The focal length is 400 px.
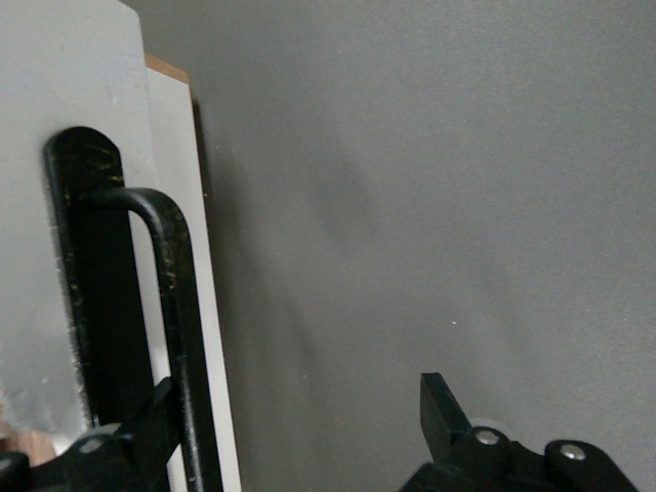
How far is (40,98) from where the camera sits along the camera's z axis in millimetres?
133

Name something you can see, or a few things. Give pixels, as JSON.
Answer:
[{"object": "black wire handle", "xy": [175, 297]}]

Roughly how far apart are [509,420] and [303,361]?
148 mm

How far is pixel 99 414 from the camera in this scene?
0.457 feet

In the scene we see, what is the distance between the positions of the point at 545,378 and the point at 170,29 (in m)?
0.354

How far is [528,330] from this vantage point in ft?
0.832

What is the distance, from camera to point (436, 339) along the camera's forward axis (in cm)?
27.0

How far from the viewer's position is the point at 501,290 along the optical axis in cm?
25.4

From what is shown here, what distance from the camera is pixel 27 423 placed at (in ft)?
0.421

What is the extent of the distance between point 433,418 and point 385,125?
0.186 metres

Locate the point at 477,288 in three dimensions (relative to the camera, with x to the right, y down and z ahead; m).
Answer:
(0.095, 0.025, 0.258)

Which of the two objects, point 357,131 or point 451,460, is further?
point 357,131

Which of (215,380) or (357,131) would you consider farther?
(215,380)

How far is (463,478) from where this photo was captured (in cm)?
8.5

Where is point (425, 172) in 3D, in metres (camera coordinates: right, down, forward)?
(0.061, -0.050, 0.255)

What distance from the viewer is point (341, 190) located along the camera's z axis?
10.68 inches

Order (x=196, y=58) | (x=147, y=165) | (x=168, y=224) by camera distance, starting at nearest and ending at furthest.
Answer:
(x=168, y=224) → (x=147, y=165) → (x=196, y=58)

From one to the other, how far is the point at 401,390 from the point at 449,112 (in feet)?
0.623
